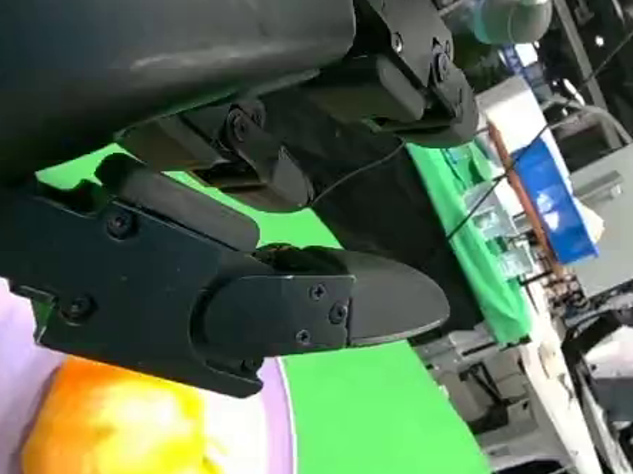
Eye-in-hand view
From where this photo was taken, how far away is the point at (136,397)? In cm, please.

22.1 centimeters

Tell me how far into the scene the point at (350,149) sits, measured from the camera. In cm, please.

87.4 centimeters

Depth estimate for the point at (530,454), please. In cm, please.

123.6 centimeters

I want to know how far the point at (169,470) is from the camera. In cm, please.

21.4 centimeters

